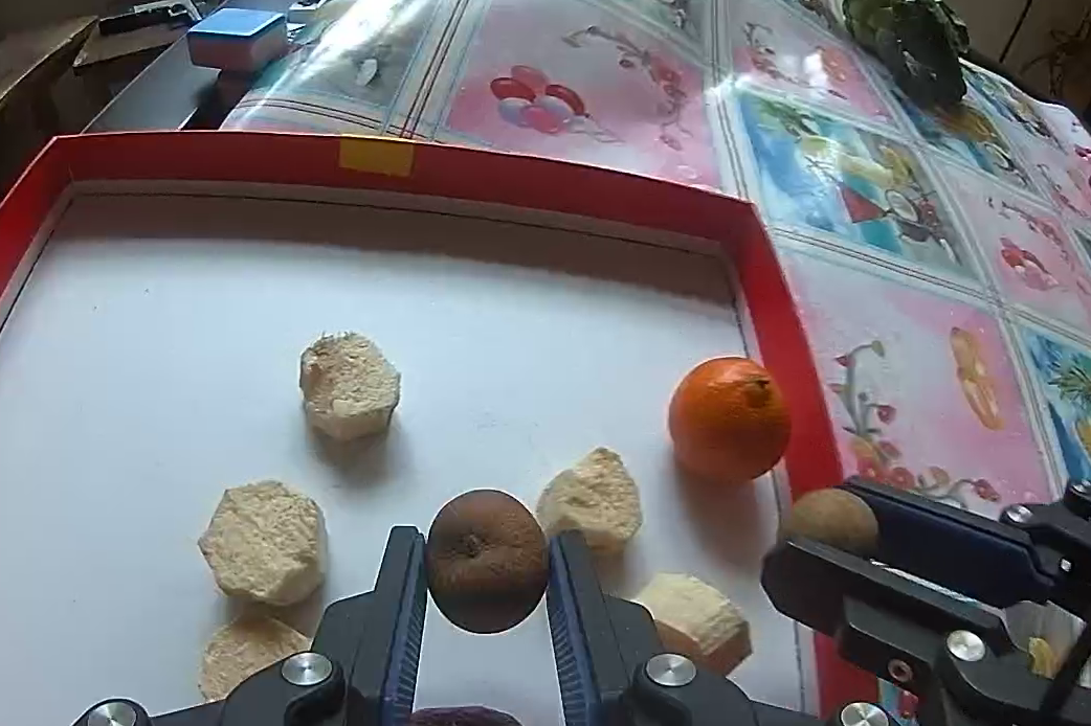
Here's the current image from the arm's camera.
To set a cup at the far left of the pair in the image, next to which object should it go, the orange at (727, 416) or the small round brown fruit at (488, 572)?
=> the small round brown fruit
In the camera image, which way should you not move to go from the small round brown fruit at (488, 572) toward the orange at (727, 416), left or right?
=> left
